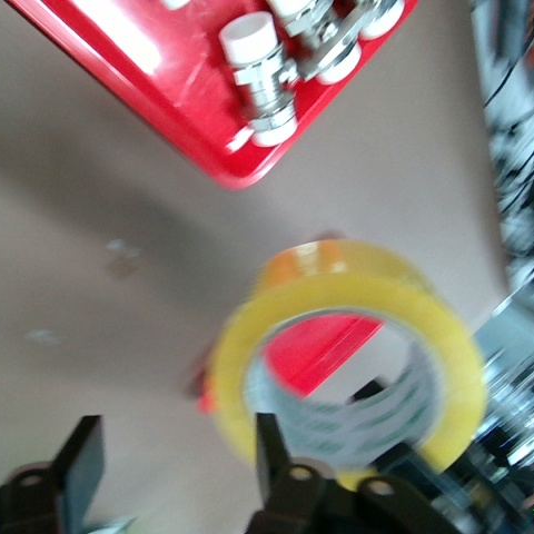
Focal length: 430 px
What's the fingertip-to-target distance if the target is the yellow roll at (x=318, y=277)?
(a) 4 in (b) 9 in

a

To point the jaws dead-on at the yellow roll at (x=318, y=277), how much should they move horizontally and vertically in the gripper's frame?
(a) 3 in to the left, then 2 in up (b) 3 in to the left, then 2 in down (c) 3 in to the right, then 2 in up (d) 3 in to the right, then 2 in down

c

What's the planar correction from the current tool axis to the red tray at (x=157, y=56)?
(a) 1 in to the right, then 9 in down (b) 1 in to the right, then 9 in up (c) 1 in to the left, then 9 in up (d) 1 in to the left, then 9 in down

c

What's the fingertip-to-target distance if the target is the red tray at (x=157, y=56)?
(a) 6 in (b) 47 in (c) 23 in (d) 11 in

d

